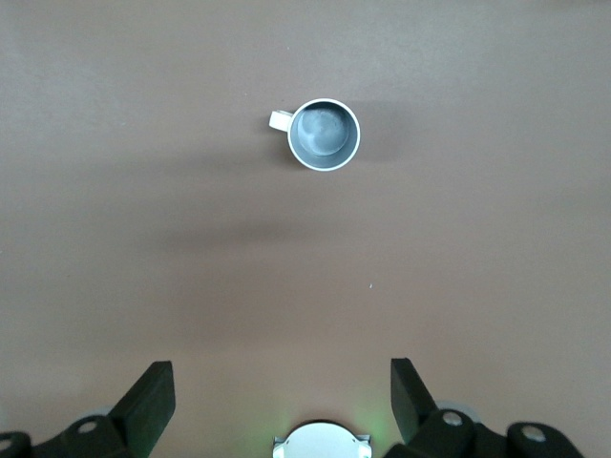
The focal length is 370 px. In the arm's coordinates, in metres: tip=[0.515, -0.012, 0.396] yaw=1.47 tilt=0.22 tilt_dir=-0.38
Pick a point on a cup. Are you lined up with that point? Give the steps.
Cup: at (323, 129)
Going straight down, the gripper lands at: (314, 183)
Gap right in the picture ~ 0.012 m
Gap up in the picture ~ 0.078 m
Picture right, in the arm's axes = (cos(yaw), sin(yaw)) = (cos(1.47), sin(1.47)) = (0.101, 0.995)
Picture up, in the arm's axes = (-sin(yaw), cos(yaw)) = (-0.995, 0.101)
Move = gap right * picture right + gap up * picture up = 0.012 * (0.101, 0.995) + 0.078 * (-0.995, 0.101) = (-0.076, 0.020) m
Target = tip + move = (0.515, -0.012) + (-0.076, 0.020) = (0.439, 0.008) m
Distance to move = sqrt((-0.076)**2 + 0.020**2) = 0.079 m
Lined up (within 0.02 m)? 0.079 >= 0.02, so no
